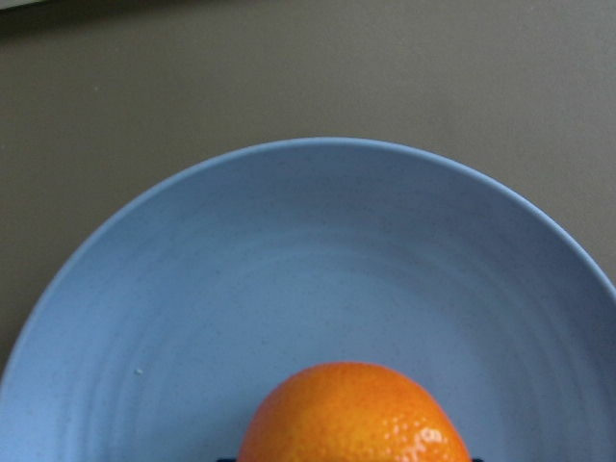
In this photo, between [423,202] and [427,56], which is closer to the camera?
[423,202]

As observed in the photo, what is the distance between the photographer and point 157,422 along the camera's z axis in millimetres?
169

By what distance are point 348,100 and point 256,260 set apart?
77 mm

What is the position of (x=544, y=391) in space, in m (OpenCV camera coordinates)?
(0.087, 0.060, 0.165)

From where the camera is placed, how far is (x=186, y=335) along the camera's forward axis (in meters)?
0.172

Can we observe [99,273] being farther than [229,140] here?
No

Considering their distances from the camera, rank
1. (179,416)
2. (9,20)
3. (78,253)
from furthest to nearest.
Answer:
(9,20)
(179,416)
(78,253)

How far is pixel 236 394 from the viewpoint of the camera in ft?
0.560

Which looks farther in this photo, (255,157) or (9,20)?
(9,20)

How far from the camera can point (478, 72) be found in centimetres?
18.8

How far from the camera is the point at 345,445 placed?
0.108 metres

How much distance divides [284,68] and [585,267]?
138mm

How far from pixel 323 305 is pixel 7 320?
0.129 meters

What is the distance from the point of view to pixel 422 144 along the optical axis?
185 mm

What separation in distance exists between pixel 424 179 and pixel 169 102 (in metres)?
0.110

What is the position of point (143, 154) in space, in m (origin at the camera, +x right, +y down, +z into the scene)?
(-0.069, -0.031, 0.186)

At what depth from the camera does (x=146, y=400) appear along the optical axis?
0.553 ft

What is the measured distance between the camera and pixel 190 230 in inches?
6.38

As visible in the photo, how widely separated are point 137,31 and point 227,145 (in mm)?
65

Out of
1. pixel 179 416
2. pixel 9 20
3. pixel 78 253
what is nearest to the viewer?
pixel 78 253

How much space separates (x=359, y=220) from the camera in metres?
0.170

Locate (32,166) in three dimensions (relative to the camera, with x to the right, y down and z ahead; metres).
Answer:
(-0.116, -0.026, 0.187)

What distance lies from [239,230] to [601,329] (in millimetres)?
133
